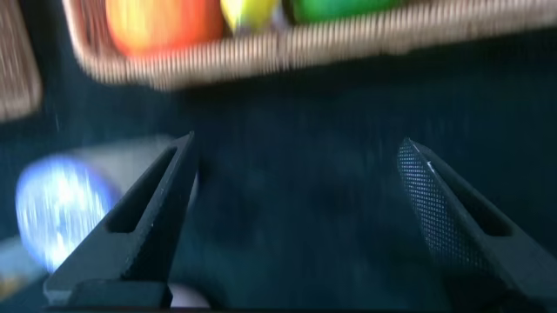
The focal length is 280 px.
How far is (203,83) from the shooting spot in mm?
240

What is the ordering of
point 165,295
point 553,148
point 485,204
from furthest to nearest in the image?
1. point 553,148
2. point 485,204
3. point 165,295

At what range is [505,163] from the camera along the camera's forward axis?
21.0cm

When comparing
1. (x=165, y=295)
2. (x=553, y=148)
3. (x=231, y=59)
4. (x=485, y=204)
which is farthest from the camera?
(x=553, y=148)

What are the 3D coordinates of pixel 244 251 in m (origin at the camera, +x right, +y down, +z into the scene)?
(-0.030, 0.085, 0.259)

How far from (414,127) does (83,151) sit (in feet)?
0.978

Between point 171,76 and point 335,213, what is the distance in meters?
0.178

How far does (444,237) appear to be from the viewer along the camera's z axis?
0.091m

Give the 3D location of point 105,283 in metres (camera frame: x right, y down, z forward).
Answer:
(-0.038, 0.028, 0.063)

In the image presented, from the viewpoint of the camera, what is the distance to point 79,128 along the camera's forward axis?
26.8cm

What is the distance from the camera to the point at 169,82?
0.797ft

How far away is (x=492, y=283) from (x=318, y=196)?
17.0 cm

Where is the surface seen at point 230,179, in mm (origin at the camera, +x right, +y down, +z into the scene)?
(-41, 18, 250)

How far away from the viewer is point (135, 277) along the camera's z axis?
0.069 m

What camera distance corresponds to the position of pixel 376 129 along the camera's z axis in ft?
0.728

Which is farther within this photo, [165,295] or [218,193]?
[218,193]

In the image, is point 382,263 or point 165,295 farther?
point 382,263

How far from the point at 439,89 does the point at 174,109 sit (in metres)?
0.215

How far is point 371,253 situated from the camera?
0.239 m

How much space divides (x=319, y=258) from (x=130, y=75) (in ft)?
0.672

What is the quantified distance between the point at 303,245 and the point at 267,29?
0.583ft

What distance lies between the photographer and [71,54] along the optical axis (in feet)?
0.842

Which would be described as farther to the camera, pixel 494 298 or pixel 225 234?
pixel 225 234
